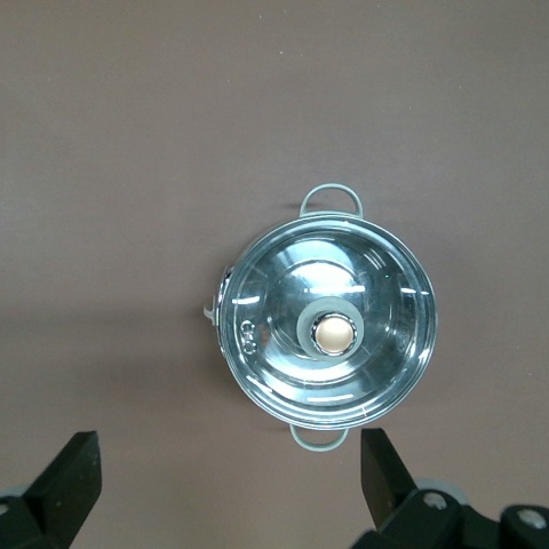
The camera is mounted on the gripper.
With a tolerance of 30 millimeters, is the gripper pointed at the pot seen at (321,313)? nope
